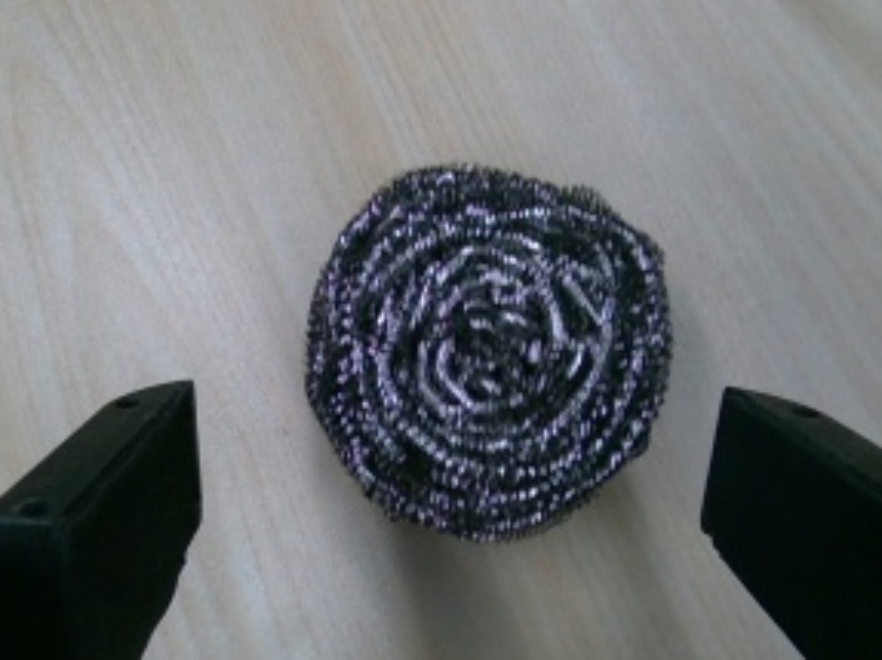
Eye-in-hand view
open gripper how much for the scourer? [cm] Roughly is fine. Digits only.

5

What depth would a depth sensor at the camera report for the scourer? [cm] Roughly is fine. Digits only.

10

